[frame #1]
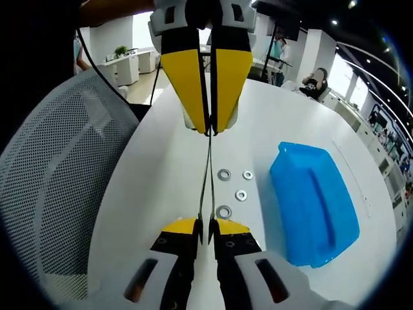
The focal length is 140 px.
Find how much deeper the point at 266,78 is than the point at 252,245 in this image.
1852 mm
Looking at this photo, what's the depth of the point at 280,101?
444 mm
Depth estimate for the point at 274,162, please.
188 mm
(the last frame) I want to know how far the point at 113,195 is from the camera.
146 mm
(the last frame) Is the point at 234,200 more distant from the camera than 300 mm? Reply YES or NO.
NO
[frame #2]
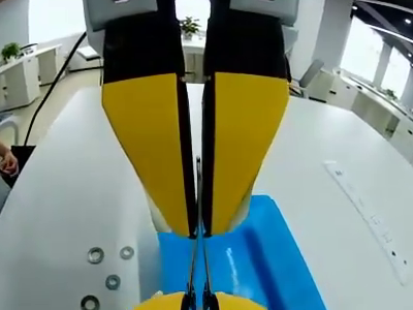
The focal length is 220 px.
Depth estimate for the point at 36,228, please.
197 mm
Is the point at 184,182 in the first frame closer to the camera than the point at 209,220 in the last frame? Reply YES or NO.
NO
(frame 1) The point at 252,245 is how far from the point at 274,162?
150 mm
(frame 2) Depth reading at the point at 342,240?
250 mm
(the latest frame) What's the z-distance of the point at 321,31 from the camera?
3156 mm
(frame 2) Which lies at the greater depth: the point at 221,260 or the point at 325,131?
the point at 325,131
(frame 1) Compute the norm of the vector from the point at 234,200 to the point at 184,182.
68 mm
